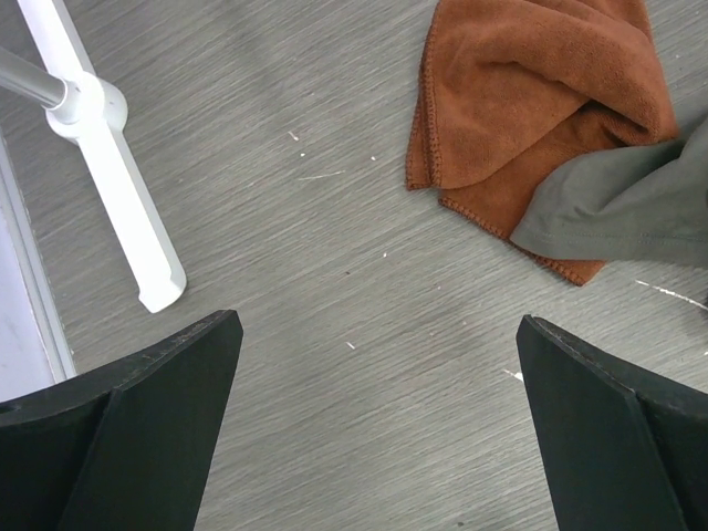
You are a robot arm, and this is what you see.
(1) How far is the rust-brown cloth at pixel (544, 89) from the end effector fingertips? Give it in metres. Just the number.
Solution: 0.217
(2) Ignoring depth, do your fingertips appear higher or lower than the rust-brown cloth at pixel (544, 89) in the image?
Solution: lower
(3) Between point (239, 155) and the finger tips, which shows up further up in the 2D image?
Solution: point (239, 155)
